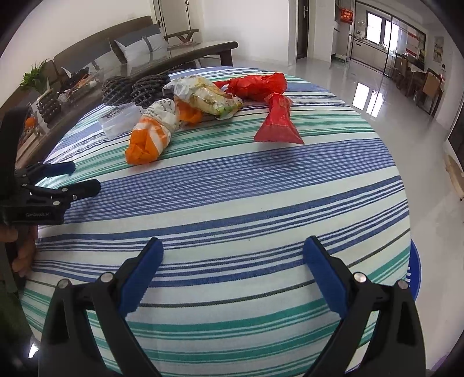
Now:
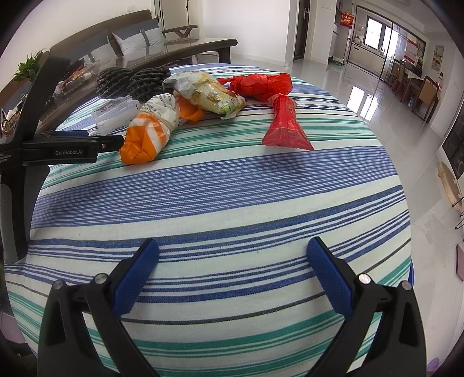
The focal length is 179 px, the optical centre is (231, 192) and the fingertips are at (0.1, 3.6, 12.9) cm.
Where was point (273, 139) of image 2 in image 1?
[264, 135]
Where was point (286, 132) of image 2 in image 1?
[277, 128]
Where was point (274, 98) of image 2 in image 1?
[269, 97]
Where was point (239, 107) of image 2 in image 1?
[236, 107]
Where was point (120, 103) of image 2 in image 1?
[125, 109]
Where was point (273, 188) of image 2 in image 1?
[266, 181]
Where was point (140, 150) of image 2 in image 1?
[143, 151]
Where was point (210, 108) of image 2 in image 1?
[207, 110]
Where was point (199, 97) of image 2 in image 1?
[196, 100]
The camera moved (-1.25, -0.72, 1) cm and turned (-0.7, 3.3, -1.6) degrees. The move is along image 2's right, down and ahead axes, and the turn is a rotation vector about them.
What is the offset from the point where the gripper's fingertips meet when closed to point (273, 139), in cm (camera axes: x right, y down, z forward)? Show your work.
Same point in image 1: (264, 135)
Lens distortion: small
Corrected for the turn = (264, 135) rotated by (0.7, -3.3, 1.6) degrees = (255, 134)
Disparity in x = 255 - 273 = -18 px
Pixels from centre = 255 - 231 = 24 px
Depth = (focal length * move right - pixels from centre * move ahead) / disparity = (179 * (-1.25) - 24 * 1) / (-18) = (-223.75 - 24) / (-18) = -247.75 / (-18) = 13.8 cm
Right of the camera ≈ 3.4 cm
Down from the camera ≈ -4.3 cm
From the fingertips = (right, down, depth) - fingertips = (3.4, -4.3, 13.8) - (0.1, 3.6, 12.9) = (3.3, -7.9, 0.9) cm
Would closing now pinch that exact spot? no
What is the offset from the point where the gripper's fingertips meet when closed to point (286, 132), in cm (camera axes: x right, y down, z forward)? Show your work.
Same point in image 1: (277, 128)
Lens distortion: small
Corrected for the turn = (277, 128) rotated by (0.7, -3.3, 1.6) degrees = (268, 128)
Disparity in x = 268 - 286 = -18 px
Pixels from centre = 268 - 231 = 37 px
Depth = (focal length * move right - pixels from centre * move ahead) / disparity = (179 * (-1.25) - 37 * 1) / (-18) = (-223.75 - 37) / (-18) = -260.75 / (-18) = 14.5 cm
Right of the camera ≈ 4.8 cm
Down from the camera ≈ -5.3 cm
From the fingertips = (right, down, depth) - fingertips = (4.8, -5.3, 14.5) - (0.1, 3.6, 12.9) = (4.7, -8.9, 1.6) cm
Would closing now pinch that exact spot? no
